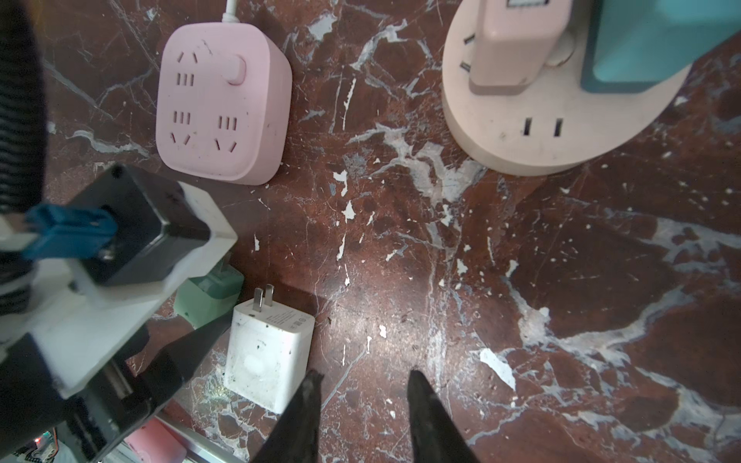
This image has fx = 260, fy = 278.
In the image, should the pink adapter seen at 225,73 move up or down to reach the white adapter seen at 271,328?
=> down
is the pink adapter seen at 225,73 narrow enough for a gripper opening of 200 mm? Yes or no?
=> yes
